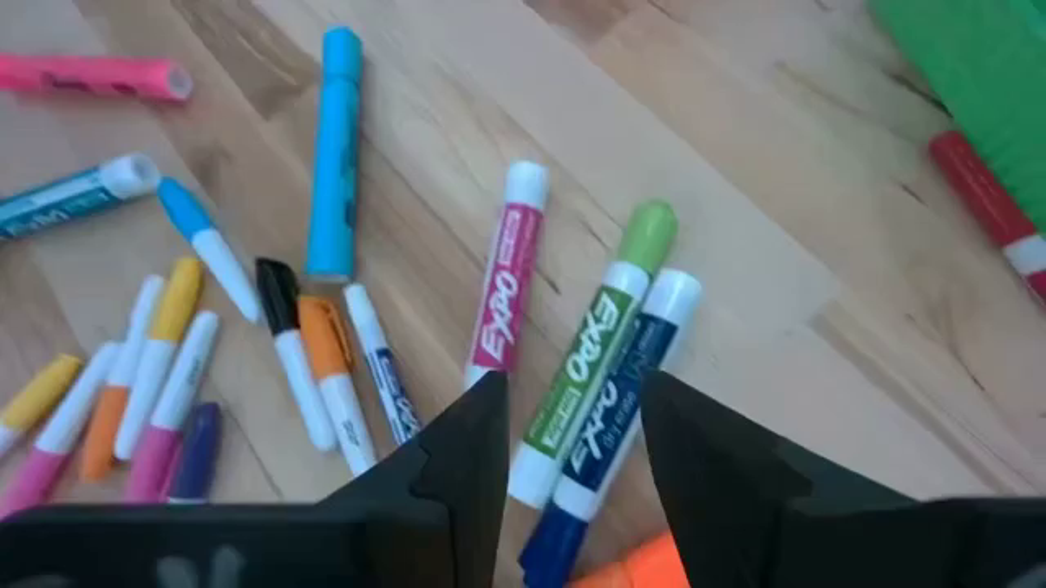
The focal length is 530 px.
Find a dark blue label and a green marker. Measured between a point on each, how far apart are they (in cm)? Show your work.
Dark blue label: at (615, 409), depth ≈ 18.3 cm
Green marker: at (648, 237), depth ≈ 19.8 cm
Difference across the image ≈ 6.3 cm
Depth difference = 19.8 - 18.3 = 1.5 cm
Straight-line distance = √(difference across the image² + depth difference²) = √(6.3² + 1.5²) = 6.5 cm
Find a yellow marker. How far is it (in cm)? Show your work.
Location: (183, 288)
Edges: (114, 453), (196, 259)
Span in pixels = √((196 - 114)² + (453 - 259)²) = 211 px
Real span ≈ 8.8 cm
Distance = focal length · real span / span in pixels = 530 · 8.8 / 211 = 22.1 cm
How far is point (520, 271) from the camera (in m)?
0.20
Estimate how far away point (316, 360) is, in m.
0.21
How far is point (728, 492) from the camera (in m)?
0.07
